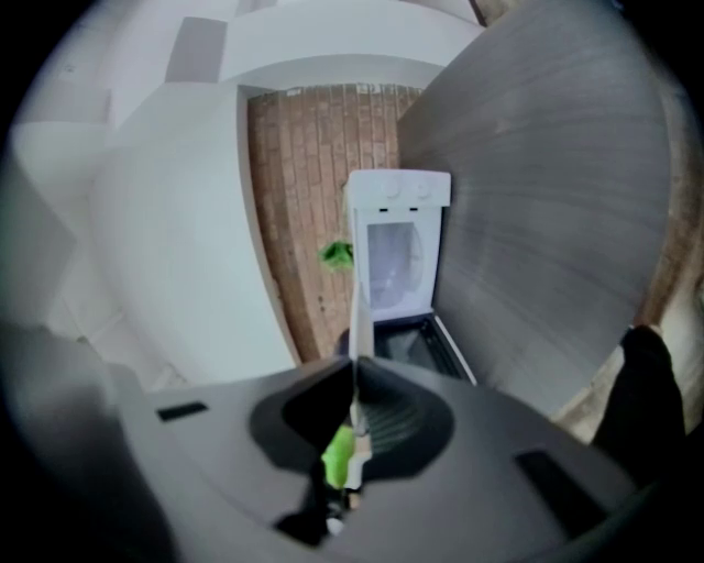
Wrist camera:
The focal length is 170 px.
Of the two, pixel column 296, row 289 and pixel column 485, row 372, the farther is pixel column 296, row 289.
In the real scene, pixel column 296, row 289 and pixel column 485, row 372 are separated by 85.3 centimetres, point to point.
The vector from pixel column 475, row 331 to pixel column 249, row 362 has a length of 122.2 centimetres.
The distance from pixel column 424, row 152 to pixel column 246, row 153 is 68.5 centimetres.
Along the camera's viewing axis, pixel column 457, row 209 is 34.4 centimetres out.
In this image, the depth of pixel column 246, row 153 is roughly 51.9 centimetres.
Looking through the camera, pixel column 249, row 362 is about 91.6 centimetres away.
